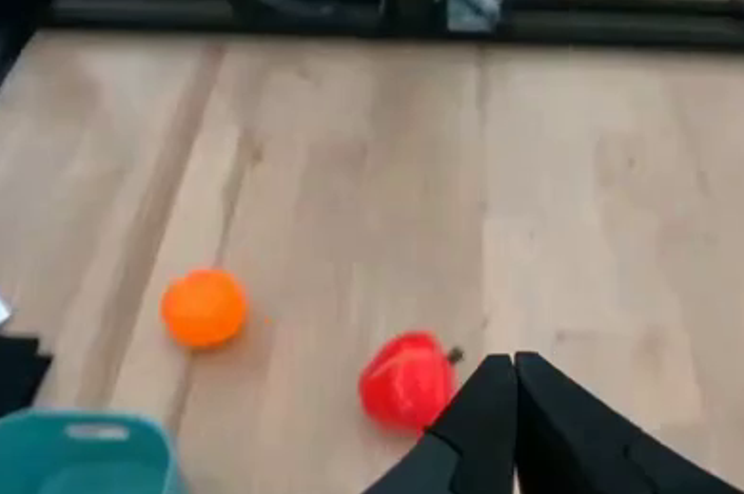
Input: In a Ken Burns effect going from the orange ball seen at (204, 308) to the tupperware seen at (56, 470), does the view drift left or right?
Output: left
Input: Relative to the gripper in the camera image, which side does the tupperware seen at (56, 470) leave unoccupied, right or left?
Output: right
